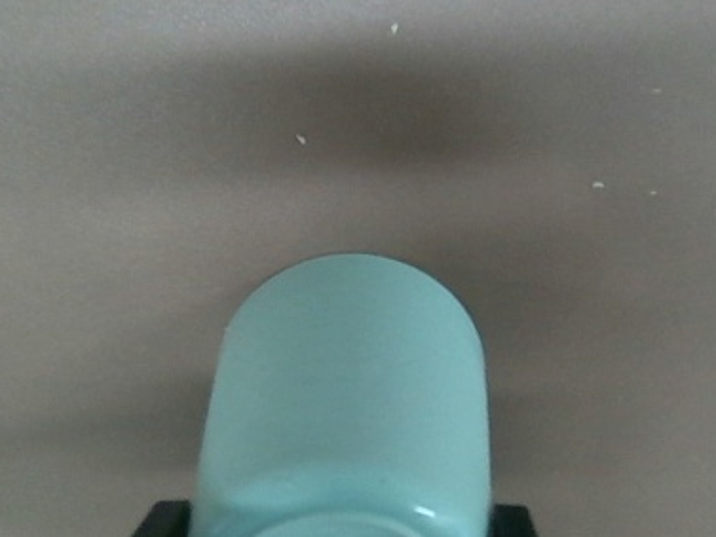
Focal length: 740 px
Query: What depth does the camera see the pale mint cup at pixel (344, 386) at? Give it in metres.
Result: Its depth is about 0.146 metres.
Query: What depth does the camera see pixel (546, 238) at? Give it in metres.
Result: Its depth is about 0.191 metres.
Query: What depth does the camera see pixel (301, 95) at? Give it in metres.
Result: Its depth is about 0.180 metres.
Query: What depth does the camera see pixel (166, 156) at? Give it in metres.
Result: Its depth is about 0.186 metres.
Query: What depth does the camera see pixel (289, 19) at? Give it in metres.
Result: Its depth is about 0.173 metres.
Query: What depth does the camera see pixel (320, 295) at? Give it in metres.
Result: Its depth is about 0.173 metres.
